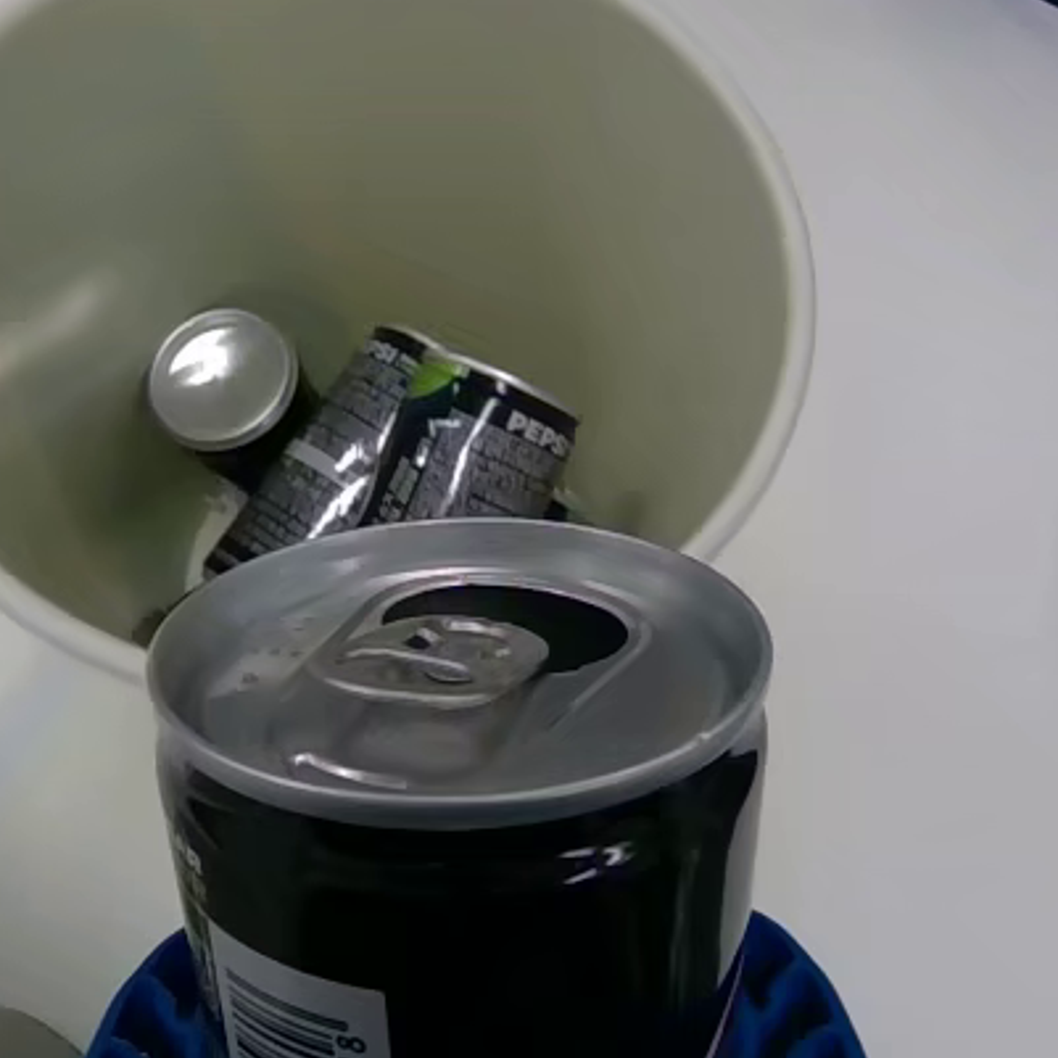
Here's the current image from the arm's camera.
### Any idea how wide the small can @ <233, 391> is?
The small can @ <233, 391>: about 5.1 centimeters.

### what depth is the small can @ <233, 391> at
Around 34.5 centimeters.

